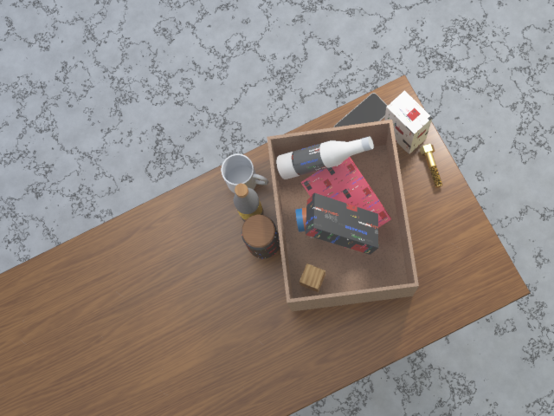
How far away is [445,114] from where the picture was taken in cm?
285.8

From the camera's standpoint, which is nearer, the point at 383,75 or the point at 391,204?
the point at 391,204

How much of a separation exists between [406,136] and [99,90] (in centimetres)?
134.8

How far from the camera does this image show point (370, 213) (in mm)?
1959

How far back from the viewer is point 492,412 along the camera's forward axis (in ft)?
8.58

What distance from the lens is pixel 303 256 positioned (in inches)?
82.53

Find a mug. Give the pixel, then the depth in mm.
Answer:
[241,172], 2160 mm

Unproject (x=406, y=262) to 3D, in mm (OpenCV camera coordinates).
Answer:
(312, 131, 2024)

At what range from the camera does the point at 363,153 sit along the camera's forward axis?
2.15 meters

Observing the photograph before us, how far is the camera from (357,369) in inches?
79.67

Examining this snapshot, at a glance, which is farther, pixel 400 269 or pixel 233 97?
pixel 233 97

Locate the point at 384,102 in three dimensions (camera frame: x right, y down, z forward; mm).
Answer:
(279, -272, 2171)

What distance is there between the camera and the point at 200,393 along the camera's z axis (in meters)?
2.04

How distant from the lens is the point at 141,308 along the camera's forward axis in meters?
2.10

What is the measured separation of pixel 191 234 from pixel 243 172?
0.21 m

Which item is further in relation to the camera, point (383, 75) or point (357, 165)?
point (383, 75)

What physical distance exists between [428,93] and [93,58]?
119.8cm

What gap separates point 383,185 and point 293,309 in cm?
39.1
